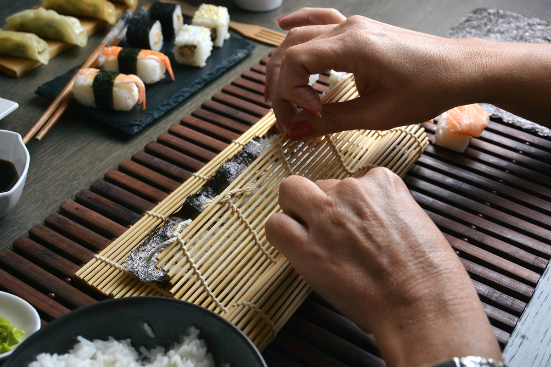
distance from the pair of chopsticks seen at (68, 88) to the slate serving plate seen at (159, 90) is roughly 8.7 cm
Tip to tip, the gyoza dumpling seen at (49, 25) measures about 9.0 cm.
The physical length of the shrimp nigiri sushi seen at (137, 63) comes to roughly 7.7 cm.
